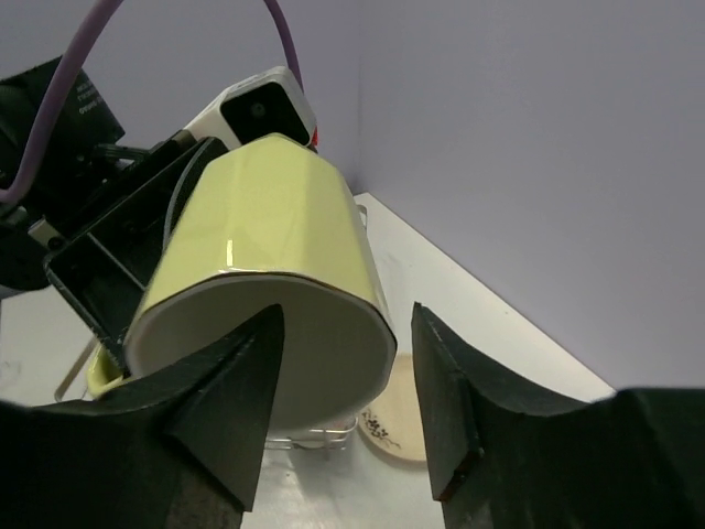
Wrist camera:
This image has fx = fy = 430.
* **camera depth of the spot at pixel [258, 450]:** 0.12m.
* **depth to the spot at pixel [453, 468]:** 0.08m.
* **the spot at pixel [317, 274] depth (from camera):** 0.12m.
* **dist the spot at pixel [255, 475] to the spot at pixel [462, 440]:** 0.07m.
